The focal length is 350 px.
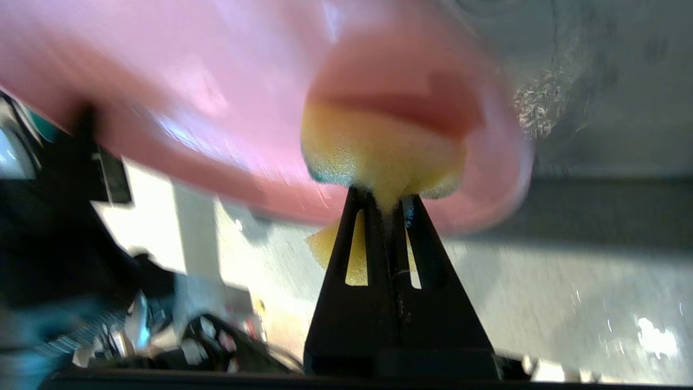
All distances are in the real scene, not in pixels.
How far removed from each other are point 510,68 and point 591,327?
0.967 ft

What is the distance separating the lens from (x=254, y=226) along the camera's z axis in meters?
0.438

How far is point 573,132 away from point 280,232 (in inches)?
14.01

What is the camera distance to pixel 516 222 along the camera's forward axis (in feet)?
0.980

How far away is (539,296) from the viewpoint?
271mm

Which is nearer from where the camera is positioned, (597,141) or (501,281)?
(501,281)

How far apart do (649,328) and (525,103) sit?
10.47 inches

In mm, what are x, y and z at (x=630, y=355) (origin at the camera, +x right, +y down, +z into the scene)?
(205, 115, 248)

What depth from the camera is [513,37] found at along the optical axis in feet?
1.320

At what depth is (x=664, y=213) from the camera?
0.285 metres

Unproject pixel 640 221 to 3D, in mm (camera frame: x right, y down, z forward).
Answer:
(236, 21, 276)

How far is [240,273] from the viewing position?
47.4 cm

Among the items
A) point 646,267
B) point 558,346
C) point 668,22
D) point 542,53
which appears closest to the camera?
point 646,267

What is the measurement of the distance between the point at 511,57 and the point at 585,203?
0.191 m

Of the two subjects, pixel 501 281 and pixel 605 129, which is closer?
pixel 501 281

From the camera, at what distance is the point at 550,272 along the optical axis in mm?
262

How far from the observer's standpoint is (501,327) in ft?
0.964
